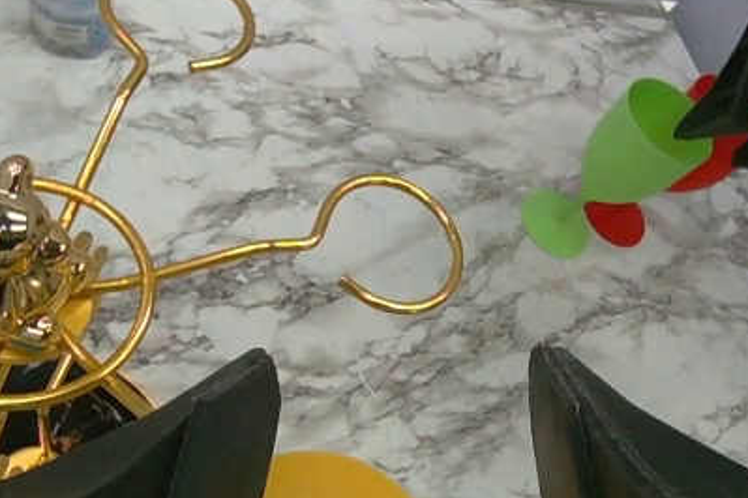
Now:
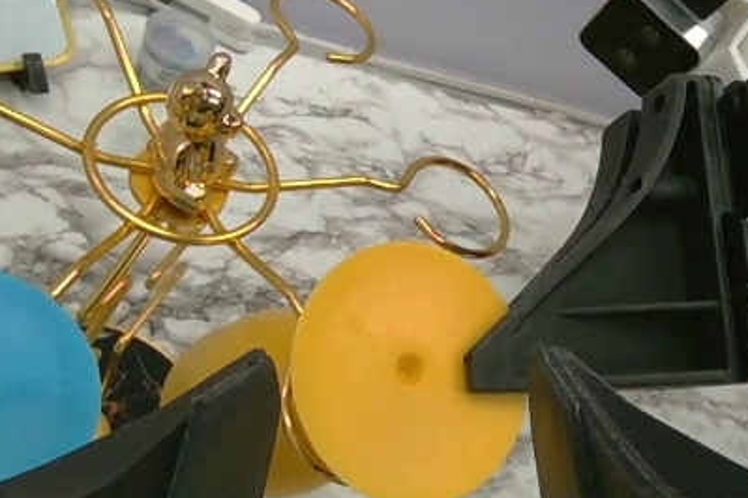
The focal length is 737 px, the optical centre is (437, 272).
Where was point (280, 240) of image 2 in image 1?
[228, 207]
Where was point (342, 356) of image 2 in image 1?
out of view
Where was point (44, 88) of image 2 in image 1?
out of view
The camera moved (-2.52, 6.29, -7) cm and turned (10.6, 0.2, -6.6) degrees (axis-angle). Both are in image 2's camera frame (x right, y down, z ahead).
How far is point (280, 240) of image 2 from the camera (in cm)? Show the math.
Same point in image 1: (228, 207)
Lens distortion: small
Corrected for the turn = (228, 207) rotated by (-10.6, -0.2, 6.6) degrees = (227, 320)
Disparity in y = 320 − 240 = 80 px
Pixels from centre = 320 − 272 = 48 px
Depth = (focal length × move down − pixels from centre × move ahead) ÷ disparity = (737 × 6.29 − 48 × (-7)) ÷ 80 = (4635.73 − (-336)) ÷ 80 = 4971.73 ÷ 80 = 62.1 cm
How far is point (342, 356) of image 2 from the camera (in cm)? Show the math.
Same point in image 1: out of view, so can't triangulate
Depth by eye ≈ 19.5 cm
